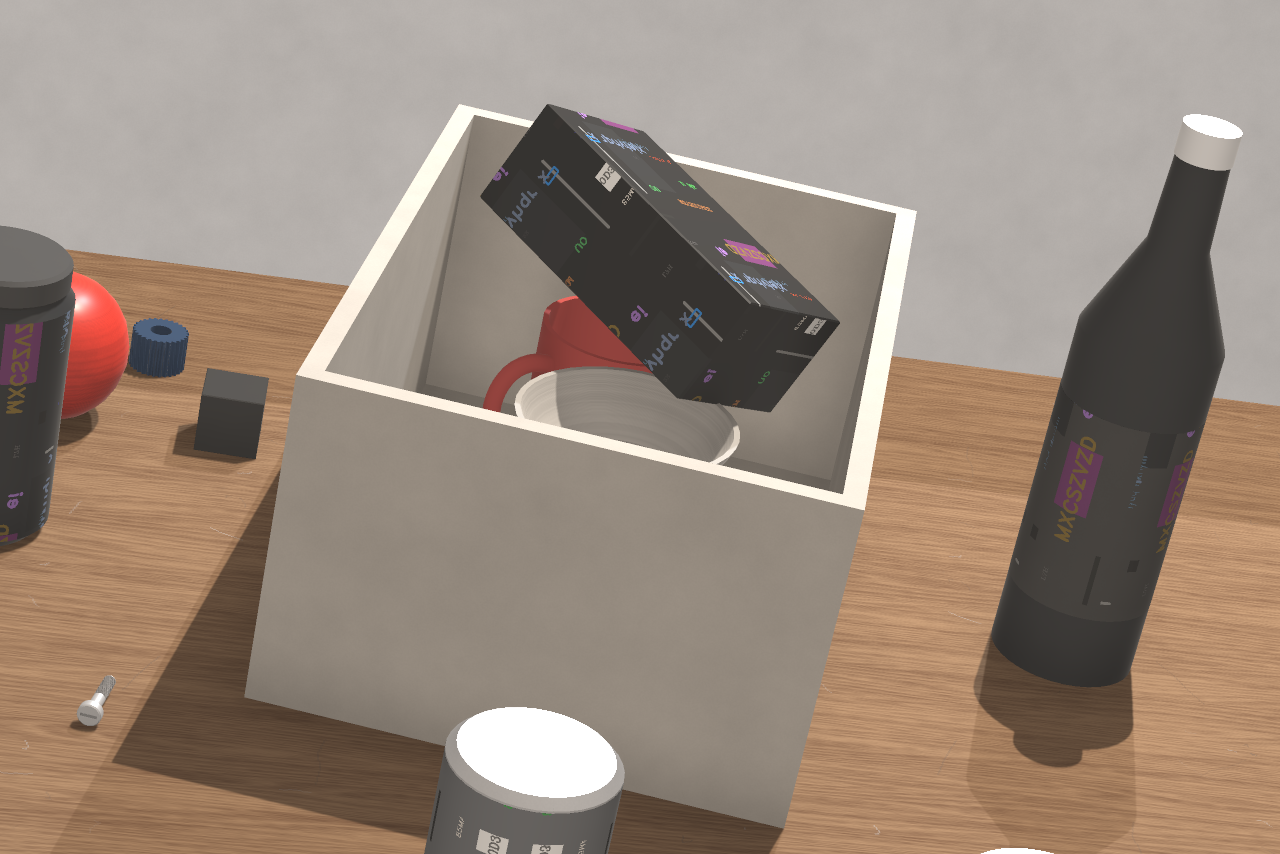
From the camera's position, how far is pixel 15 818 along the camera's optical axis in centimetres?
135.6

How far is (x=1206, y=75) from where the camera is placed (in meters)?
2.00

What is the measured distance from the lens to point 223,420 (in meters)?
1.68

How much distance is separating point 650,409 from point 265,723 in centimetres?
28.1

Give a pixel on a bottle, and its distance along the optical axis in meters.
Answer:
(1122, 436), 1.580 meters

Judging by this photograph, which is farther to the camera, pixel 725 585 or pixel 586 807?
pixel 725 585

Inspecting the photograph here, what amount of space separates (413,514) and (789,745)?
0.666ft

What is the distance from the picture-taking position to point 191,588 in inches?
61.35

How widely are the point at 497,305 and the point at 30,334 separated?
351 mm

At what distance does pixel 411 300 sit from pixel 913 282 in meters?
0.49

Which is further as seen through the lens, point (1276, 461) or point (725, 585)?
point (1276, 461)

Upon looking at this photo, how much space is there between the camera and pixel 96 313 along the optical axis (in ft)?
5.43

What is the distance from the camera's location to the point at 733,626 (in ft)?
4.68

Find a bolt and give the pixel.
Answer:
(94, 706)

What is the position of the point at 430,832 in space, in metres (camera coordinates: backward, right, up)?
(-1.286, -0.085, -0.165)

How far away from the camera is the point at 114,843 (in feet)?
4.44

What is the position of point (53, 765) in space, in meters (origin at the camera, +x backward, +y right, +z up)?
(-1.397, -0.260, -0.150)

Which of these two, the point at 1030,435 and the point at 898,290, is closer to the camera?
the point at 898,290

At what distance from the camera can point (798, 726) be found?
4.734 feet
